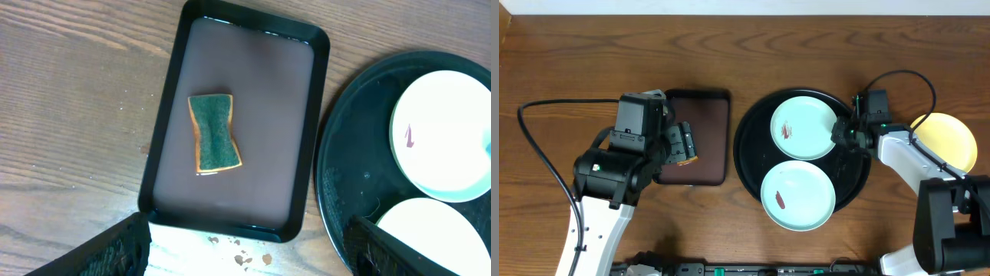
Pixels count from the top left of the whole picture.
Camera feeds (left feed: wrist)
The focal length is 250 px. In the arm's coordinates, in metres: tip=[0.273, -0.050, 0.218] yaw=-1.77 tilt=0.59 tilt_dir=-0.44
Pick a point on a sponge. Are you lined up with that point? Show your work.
Sponge: at (215, 133)
Going straight down, the gripper lands at: (217, 184)
Offset right in the picture ≈ -0.005 m
Offset up in the picture ≈ 0.061 m
Picture right, in the arm's axes = (cos(yaw), sin(yaw)) = (cos(-1.77), sin(-1.77)) = (-0.198, -0.980)
Picture up, in the arm's axes = (-sin(yaw), cos(yaw)) = (0.980, -0.198)
Move = offset right * picture right + offset up * picture up = -0.005 * (-0.198, -0.980) + 0.061 * (0.980, -0.198) = (0.061, -0.007) m
New position = tip + move = (0.273, -0.050) + (0.061, -0.007) = (0.334, -0.057) m
Distance to move = sqrt(0.061^2 + (-0.007)^2) = 0.061 m
Lined up (within 0.02 m)? 0.061 >= 0.02, so no
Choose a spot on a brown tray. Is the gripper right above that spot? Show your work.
Brown tray: at (173, 115)
Going straight down, the gripper lands at: (217, 184)
Offset right in the picture ≈ -0.058 m
Offset up in the picture ≈ 0.086 m
Picture right, in the arm's axes = (cos(yaw), sin(yaw)) = (cos(-1.77), sin(-1.77)) = (-0.198, -0.980)
Picture up, in the arm's axes = (-sin(yaw), cos(yaw)) = (0.980, -0.198)
Move = offset right * picture right + offset up * picture up = -0.058 * (-0.198, -0.980) + 0.086 * (0.980, -0.198) = (0.096, 0.040) m
New position = tip + move = (0.273, -0.050) + (0.096, 0.040) = (0.369, -0.010) m
Distance to move = sqrt(0.096^2 + 0.040^2) = 0.104 m
Lined up (within 0.02 m)? 0.104 >= 0.02, so no
